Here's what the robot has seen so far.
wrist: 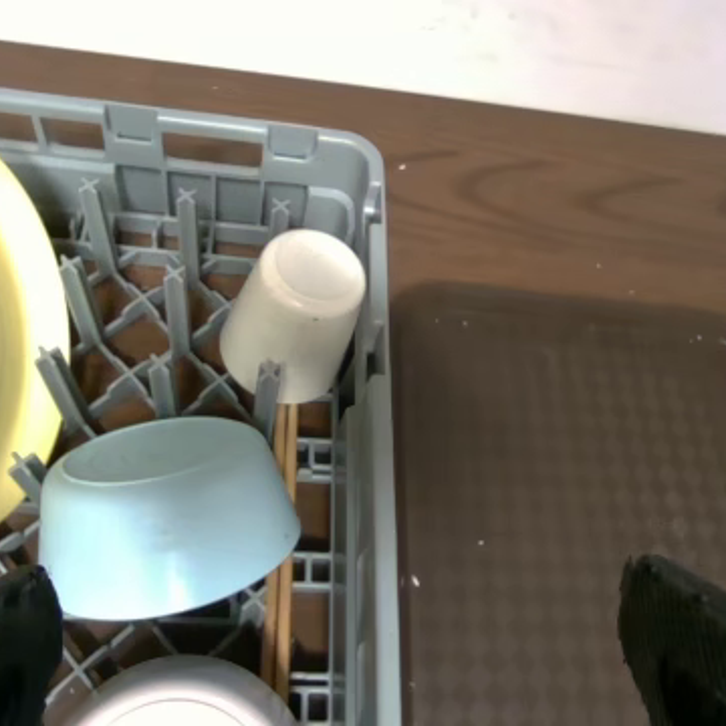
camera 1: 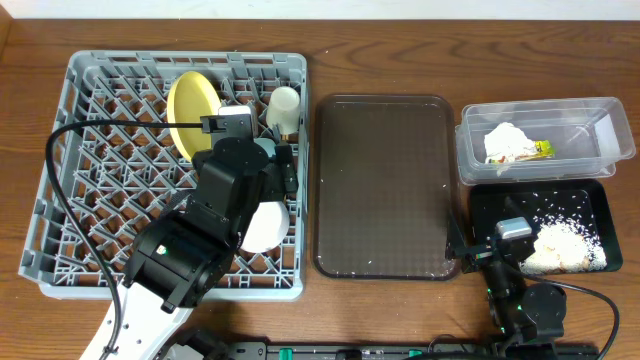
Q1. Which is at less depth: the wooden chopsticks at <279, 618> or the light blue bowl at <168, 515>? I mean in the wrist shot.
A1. light blue bowl

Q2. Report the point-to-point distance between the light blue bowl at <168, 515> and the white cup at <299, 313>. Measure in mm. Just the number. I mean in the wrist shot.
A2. 123

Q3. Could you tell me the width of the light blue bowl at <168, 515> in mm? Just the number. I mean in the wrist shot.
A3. 104

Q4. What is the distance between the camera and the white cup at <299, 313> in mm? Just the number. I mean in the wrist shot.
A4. 329

